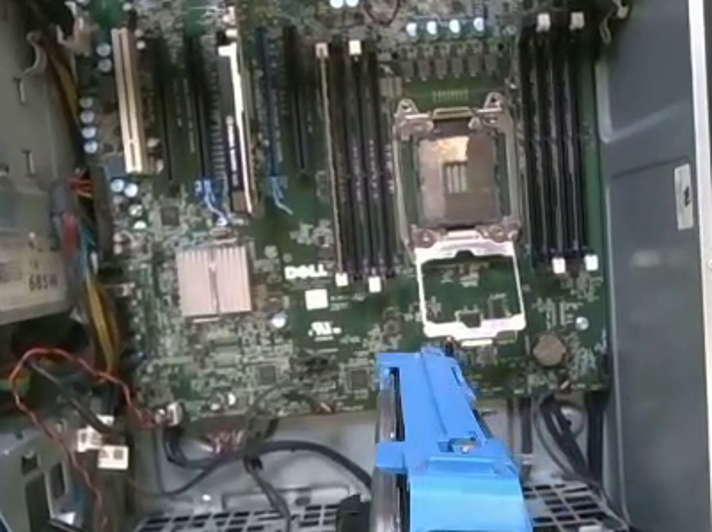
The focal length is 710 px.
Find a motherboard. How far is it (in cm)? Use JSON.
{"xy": [343, 137], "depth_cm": 44.6}
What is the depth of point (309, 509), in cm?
46.7
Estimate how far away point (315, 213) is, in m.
0.454
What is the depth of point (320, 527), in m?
0.442
